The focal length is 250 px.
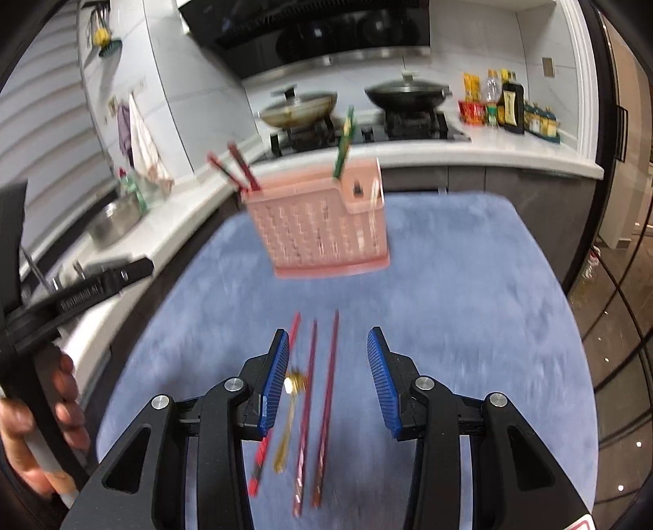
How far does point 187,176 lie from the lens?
2.510 feet

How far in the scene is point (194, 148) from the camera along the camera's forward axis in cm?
73.9

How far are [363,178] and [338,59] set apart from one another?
93.0cm

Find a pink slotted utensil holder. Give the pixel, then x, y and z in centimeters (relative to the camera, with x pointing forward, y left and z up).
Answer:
[323,224], at (32.8, 0.7, 6.5)

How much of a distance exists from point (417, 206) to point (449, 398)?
46.4cm

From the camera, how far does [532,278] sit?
0.928ft

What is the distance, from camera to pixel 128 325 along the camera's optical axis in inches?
15.86

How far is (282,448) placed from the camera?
0.210 metres

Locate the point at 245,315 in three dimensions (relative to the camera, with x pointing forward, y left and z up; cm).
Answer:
(36.1, 12.3, -6.2)

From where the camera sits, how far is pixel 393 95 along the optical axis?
0.663 meters

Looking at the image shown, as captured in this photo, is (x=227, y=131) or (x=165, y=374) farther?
(x=227, y=131)

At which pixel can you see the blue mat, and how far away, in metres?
(469, 285), 0.307 metres

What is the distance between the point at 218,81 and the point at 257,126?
372 millimetres

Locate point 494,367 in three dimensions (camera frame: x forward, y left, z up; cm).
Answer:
(21.9, -18.1, -10.2)

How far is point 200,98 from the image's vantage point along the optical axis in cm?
71.5

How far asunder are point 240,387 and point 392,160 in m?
0.683

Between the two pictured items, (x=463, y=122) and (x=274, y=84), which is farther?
(x=274, y=84)

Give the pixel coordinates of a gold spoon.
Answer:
[292, 404]

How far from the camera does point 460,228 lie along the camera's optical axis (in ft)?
1.304

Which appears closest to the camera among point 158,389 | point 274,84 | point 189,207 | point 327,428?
point 327,428
